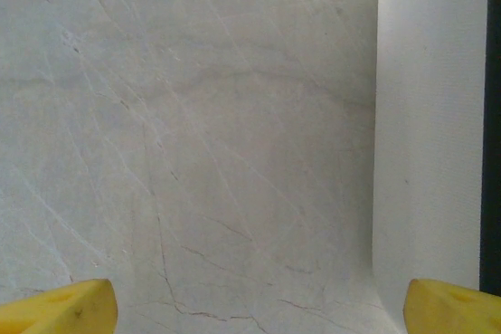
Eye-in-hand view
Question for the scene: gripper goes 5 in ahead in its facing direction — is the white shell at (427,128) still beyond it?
No

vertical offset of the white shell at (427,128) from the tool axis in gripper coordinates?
Up: 0.028 m

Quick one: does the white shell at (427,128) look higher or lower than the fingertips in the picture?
Higher

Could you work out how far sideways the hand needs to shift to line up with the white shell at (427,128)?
Right: 0.060 m

